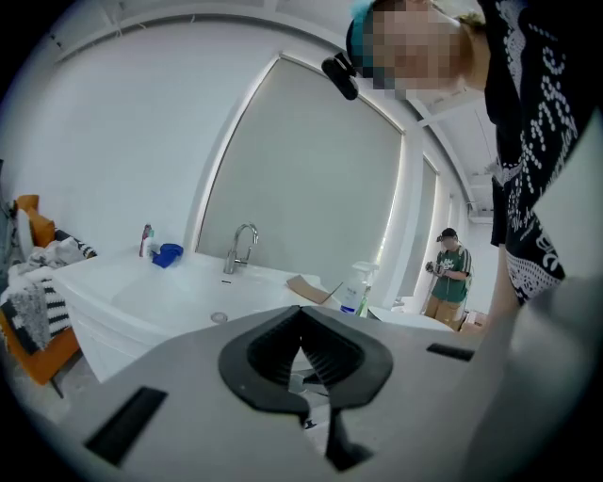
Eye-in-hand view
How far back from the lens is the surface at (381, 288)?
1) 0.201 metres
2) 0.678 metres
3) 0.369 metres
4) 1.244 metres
4
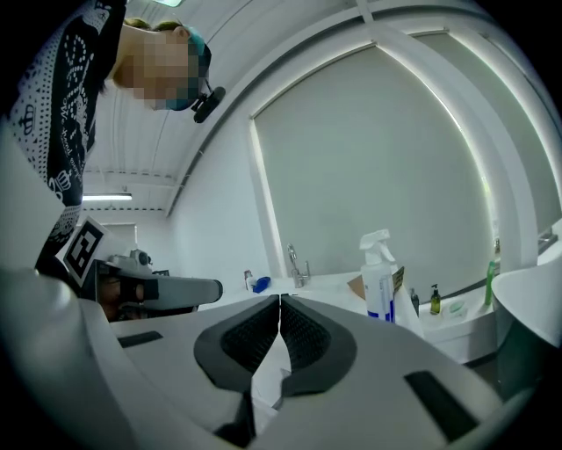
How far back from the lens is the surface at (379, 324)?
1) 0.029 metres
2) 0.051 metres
2
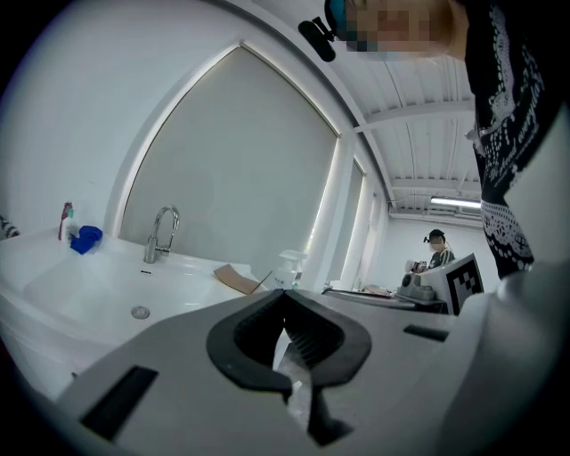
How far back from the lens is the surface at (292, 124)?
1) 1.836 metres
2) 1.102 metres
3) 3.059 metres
2
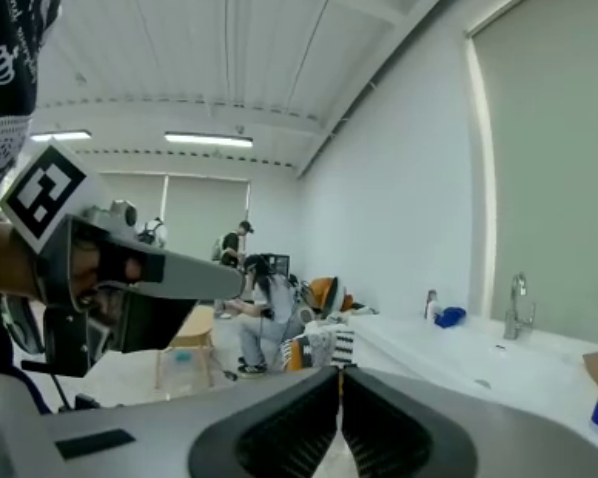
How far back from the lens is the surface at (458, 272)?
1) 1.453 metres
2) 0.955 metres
2
